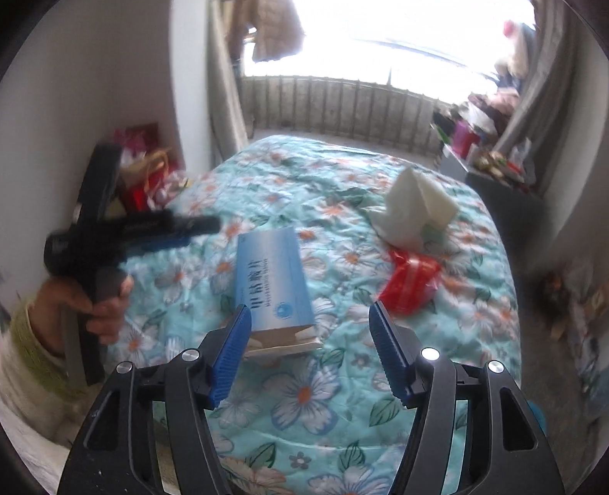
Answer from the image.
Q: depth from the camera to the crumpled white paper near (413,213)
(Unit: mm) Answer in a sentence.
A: From where the picture was taken, the crumpled white paper near (413,213) is about 307 millimeters away.
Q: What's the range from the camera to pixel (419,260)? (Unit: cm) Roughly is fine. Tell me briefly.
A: Measured from the camera, pixel (419,260) is 26 centimeters away.
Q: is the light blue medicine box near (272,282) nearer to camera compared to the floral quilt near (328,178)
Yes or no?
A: yes
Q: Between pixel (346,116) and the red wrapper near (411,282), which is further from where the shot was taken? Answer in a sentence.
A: Between pixel (346,116) and the red wrapper near (411,282), the one that lies farther from the camera is pixel (346,116).
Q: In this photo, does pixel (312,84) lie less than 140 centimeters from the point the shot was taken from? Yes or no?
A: no
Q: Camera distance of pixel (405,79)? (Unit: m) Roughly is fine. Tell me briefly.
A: Pixel (405,79) is at a depth of 1.68 meters.
